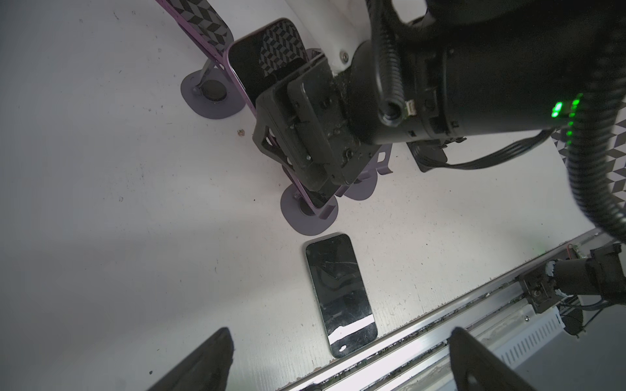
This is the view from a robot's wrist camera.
Prompt: What's the approach-axis offset to the grey phone stand located at (306, 220) from the fingertips? Give it in cm. Digits only.
Response: 22.0

Prompt: how much left or right till im lined up with the grey phone stand located at (306, 220)
Give it in cm. Digits only. Use signs: + is right.
Response: -3.7

